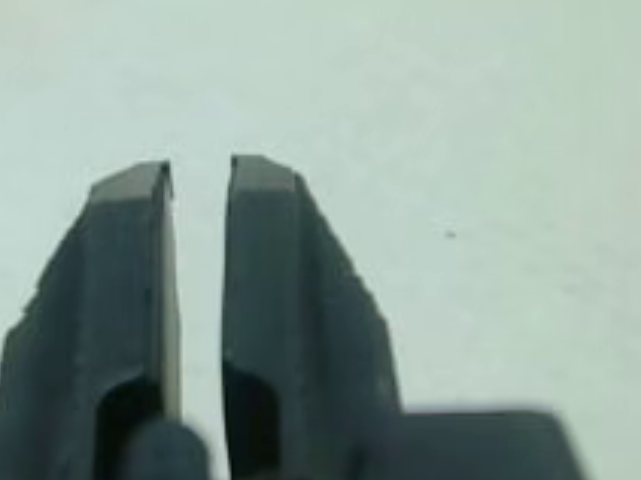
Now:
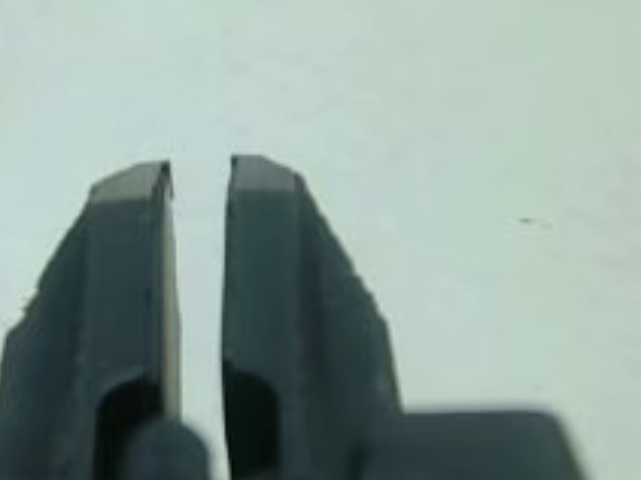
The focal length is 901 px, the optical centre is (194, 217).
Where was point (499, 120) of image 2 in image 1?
[424, 135]
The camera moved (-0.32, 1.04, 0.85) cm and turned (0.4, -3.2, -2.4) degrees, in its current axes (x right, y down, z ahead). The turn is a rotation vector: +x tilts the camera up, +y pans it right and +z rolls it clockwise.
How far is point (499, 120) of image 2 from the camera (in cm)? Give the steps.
Same point in image 1: (424, 135)
Lens distortion: small
Corrected for the turn = (424, 135) rotated by (-0.4, 3.2, 2.4) degrees = (481, 151)
Disparity in y = 151 - 120 = 31 px
Pixels from centre = 151 - 217 = -66 px
Depth = (focal length * move down - pixels from centre * move ahead) / disparity = (901 * 1.04 - (-66) * 0.85) / 31 = (937.04 - (-56.1)) / 31 = 993.14 / 31 = 32.0 cm
